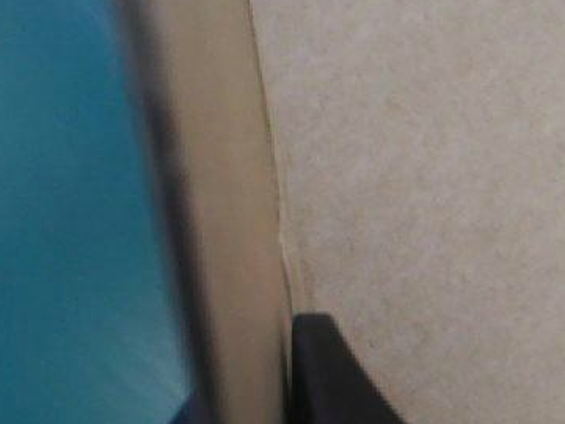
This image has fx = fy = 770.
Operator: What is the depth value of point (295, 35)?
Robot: Estimated at 24.0 cm.
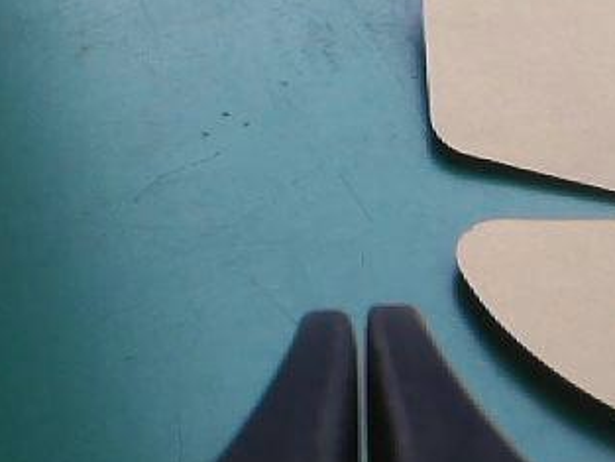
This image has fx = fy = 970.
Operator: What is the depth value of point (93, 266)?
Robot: Estimated at 35.3 cm.
